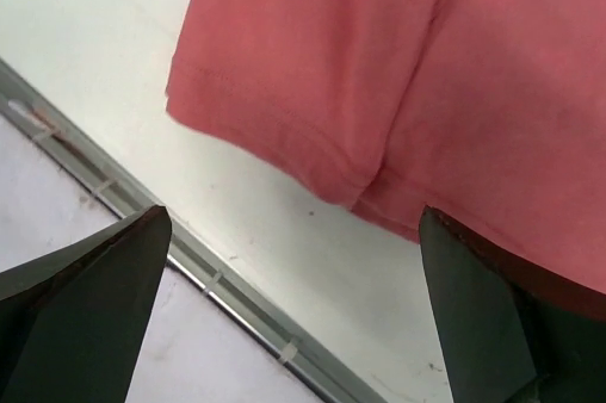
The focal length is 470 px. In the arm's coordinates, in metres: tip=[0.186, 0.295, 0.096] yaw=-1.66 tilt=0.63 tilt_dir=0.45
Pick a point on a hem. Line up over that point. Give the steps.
Hem: pixel (314, 153)
Where the gripper would land: (351, 156)
Gap right in the picture: about -0.019 m
Gap up in the picture: about -0.003 m
Picture right, in the arm's axes = (cos(yaw), sin(yaw)) = (cos(-1.66), sin(-1.66)) = (-0.089, -0.996)
Picture up, in the arm's axes = (-sin(yaw), cos(yaw)) = (0.996, -0.089)
Move = gap right * picture right + gap up * picture up = -0.019 * (-0.089, -0.996) + (-0.003) * (0.996, -0.089) = (-0.001, 0.019) m
Target = tip + move = (0.186, 0.295) + (-0.001, 0.019) = (0.185, 0.314) m
Distance to move = sqrt((-0.001)^2 + 0.019^2) = 0.019 m
Lined up before moving (within 0.02 m)? 0.019 < 0.02, so yes
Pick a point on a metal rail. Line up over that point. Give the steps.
Metal rail: pixel (232, 290)
Where the gripper would land: (351, 156)
Gap right in the picture: about -0.080 m
Gap up in the picture: about -0.107 m
Picture right, in the arm's axes = (cos(yaw), sin(yaw)) = (cos(-1.66), sin(-1.66)) = (-0.089, -0.996)
Picture up, in the arm's axes = (-sin(yaw), cos(yaw)) = (0.996, -0.089)
Move = gap right * picture right + gap up * picture up = -0.080 * (-0.089, -0.996) + (-0.107) * (0.996, -0.089) = (-0.099, 0.089) m
Target = tip + move = (0.186, 0.295) + (-0.099, 0.089) = (0.087, 0.384) m
Distance to move = sqrt((-0.099)^2 + 0.089^2) = 0.133 m
Lined up before moving (within 0.02 m)? 0.133 >= 0.02, so no
